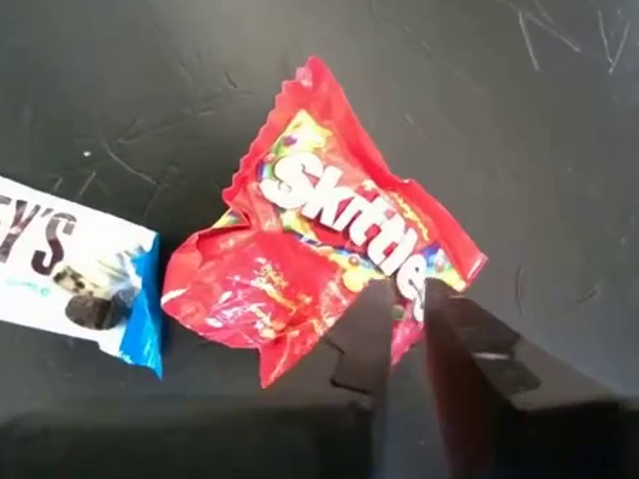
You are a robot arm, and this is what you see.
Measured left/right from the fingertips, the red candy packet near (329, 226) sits 0.7 in left.
